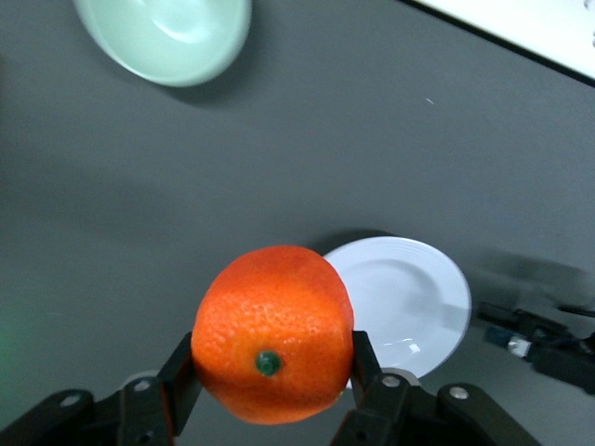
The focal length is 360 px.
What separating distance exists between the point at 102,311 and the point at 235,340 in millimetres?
410

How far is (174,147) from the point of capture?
0.389 metres

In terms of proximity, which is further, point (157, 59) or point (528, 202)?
point (528, 202)

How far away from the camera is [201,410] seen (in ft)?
1.712

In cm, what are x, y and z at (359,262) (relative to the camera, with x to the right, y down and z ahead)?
(6.8, 4.1, 41.8)

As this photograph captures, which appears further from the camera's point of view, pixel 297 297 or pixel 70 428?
pixel 297 297

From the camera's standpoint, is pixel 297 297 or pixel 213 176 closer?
pixel 297 297

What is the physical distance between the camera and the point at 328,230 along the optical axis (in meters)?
0.432

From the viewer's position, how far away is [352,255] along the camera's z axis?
40.9 cm

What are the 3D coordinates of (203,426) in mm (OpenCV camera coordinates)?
(-145, 297, 533)

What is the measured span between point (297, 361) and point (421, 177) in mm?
337

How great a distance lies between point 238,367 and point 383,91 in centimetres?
33.5

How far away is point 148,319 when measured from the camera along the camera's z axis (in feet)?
1.521

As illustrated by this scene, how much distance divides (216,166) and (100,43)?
0.151 m

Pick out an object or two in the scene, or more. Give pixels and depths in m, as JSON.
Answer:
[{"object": "small round bright-orange fruit", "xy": [271, 335], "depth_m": 0.124}]

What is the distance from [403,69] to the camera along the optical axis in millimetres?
371

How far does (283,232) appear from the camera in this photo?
1.411 ft

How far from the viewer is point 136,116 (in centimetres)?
37.6
